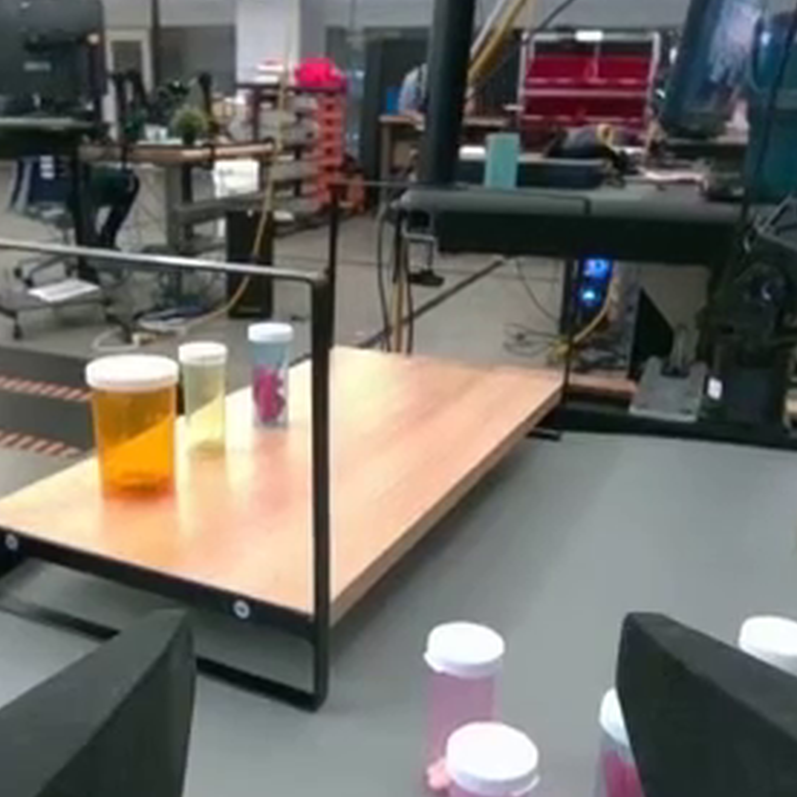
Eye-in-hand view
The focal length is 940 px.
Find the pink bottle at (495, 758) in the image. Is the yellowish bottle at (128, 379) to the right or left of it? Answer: left
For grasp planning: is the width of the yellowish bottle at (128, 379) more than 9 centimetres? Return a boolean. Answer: false
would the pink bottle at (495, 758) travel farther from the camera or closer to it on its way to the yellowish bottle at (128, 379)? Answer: farther
